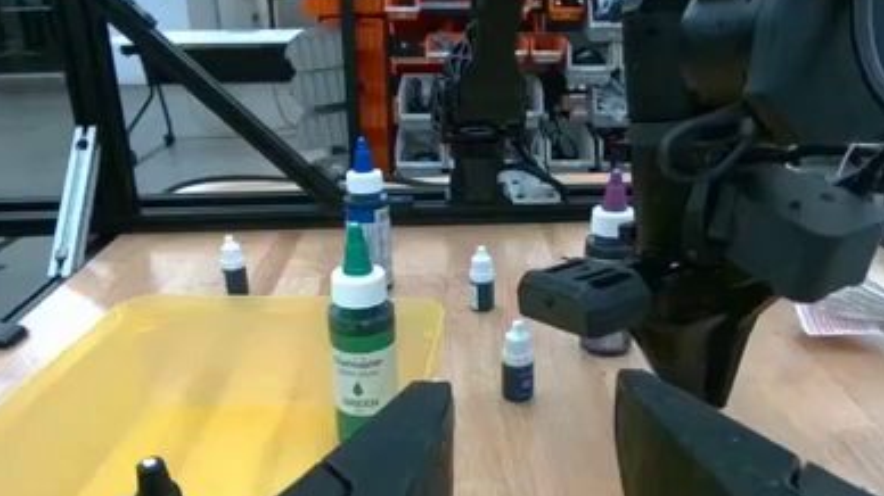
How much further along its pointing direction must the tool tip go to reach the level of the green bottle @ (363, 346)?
roughly 235 millimetres
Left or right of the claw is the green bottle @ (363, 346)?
left
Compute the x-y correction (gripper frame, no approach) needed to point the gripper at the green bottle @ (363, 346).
left by 62 millimetres, down by 109 millimetres
